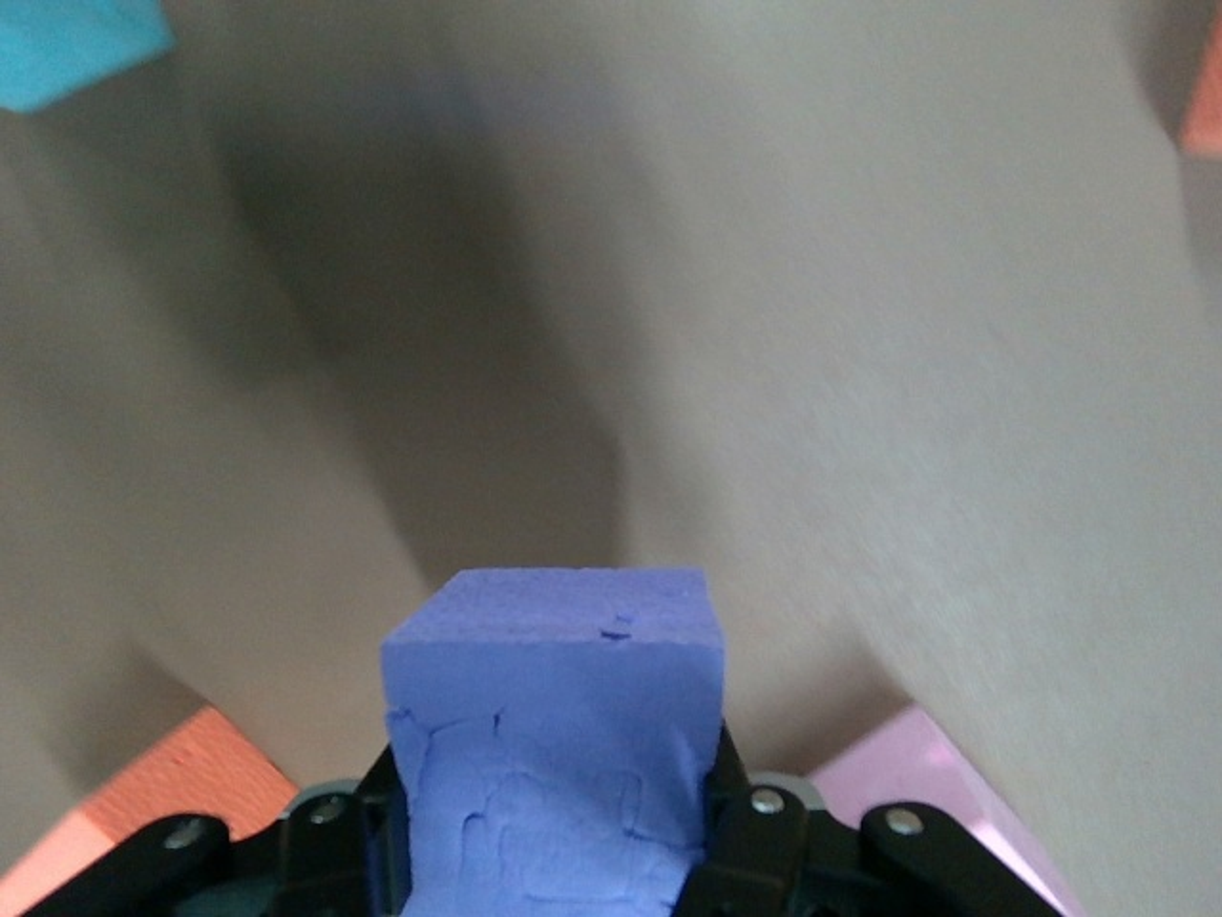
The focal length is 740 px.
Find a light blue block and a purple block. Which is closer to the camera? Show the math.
Light blue block: at (62, 46), depth ≈ 21.7 cm
Purple block: at (554, 696), depth ≈ 11.9 cm
Comparison: 11.9 < 21.7
Closer to the camera: purple block
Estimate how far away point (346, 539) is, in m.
0.248
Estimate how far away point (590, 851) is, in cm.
12.1
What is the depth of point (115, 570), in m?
0.260
